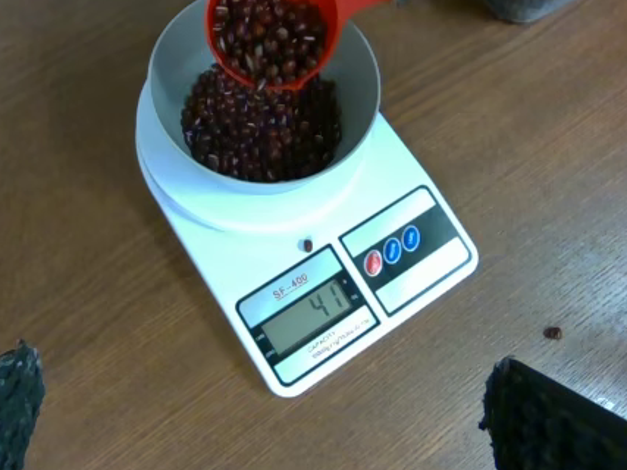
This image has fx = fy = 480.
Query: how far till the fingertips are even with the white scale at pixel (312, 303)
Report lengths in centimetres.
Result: 15.6 centimetres
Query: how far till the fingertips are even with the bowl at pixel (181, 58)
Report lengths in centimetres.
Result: 20.9 centimetres
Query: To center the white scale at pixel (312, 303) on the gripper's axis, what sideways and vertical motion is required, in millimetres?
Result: right: 24 millimetres, down: 96 millimetres
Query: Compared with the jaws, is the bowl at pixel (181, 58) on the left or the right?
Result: left
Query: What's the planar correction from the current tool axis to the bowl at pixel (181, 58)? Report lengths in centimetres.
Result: left: 5.1 centimetres, up: 3.3 centimetres
